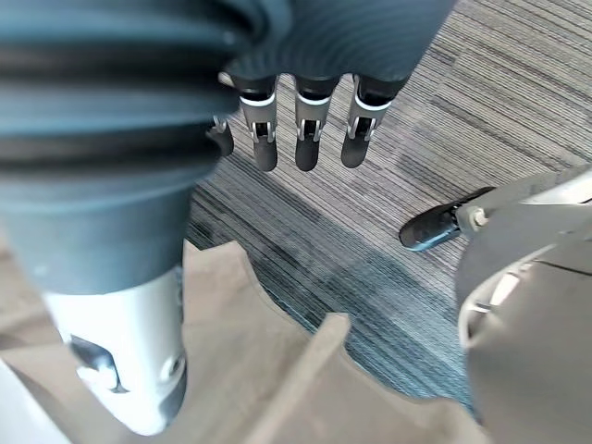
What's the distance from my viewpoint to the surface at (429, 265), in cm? Approximately 52.0 centimetres.
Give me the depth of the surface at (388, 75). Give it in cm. Approximately 8.2 centimetres.
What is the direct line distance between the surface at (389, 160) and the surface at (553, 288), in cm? Approximately 42.2 centimetres.
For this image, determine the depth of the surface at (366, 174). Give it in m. Approximately 0.541 metres.
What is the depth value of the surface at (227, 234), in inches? Approximately 25.2 inches.
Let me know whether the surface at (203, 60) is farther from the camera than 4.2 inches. No.
